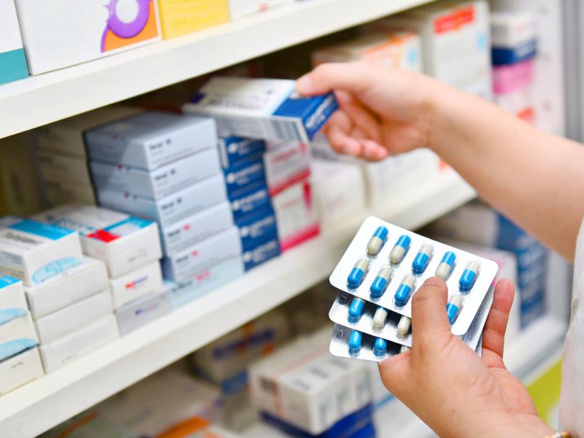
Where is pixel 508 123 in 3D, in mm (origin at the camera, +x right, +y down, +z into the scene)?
(277, -122, 957)

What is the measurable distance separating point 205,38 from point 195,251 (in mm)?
247

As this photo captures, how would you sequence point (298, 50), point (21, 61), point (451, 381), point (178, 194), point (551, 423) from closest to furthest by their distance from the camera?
point (451, 381), point (21, 61), point (178, 194), point (298, 50), point (551, 423)

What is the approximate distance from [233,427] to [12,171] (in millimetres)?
525

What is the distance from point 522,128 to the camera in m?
0.96

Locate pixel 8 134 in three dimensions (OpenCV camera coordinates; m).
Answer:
(-0.24, -0.07, 0.64)

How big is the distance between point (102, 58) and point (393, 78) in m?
0.38

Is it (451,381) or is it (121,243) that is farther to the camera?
(121,243)

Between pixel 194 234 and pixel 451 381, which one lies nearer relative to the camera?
pixel 451 381

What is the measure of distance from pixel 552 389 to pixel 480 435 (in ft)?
3.29

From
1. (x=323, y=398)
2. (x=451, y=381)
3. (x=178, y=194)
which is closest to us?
(x=451, y=381)

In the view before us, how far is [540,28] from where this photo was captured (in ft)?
4.36

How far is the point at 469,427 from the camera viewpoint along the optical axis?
582mm

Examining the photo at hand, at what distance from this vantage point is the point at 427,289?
24.2 inches

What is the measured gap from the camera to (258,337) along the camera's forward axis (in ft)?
4.19

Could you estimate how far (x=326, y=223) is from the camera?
42.3 inches

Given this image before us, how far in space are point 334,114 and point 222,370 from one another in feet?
1.54

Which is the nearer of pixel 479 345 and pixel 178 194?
pixel 479 345

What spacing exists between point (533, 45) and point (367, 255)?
81 cm

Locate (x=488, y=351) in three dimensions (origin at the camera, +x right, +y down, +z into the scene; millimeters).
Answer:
(178, 120, 679)

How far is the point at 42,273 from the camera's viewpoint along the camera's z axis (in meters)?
0.75

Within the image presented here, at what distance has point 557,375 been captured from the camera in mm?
1493

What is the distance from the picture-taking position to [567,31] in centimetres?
130
